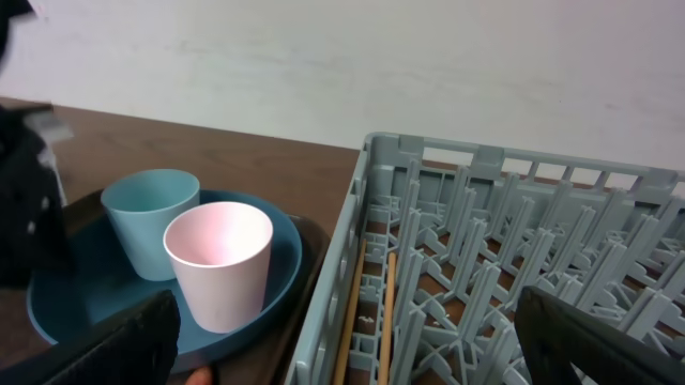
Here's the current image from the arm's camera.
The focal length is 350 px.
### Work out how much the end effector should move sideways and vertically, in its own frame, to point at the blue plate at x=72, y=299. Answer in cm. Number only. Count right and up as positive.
-20.8, -11.6

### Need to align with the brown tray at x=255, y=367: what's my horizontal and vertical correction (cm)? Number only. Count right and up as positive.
-6.2, -15.1

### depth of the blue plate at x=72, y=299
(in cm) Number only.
26.6

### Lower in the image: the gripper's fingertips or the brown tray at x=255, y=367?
the brown tray at x=255, y=367

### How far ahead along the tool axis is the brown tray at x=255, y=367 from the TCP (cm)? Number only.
10.4

